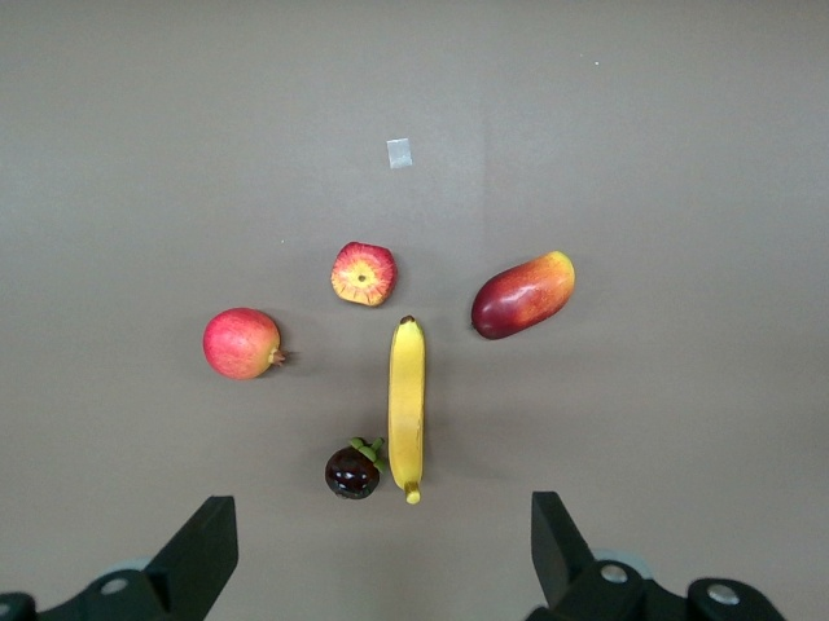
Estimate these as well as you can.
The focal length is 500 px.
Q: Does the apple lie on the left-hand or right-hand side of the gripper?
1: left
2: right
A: 1
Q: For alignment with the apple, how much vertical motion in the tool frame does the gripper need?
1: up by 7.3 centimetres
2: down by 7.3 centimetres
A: 1
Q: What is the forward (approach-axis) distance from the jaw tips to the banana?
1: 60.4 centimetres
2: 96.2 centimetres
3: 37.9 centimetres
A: 3
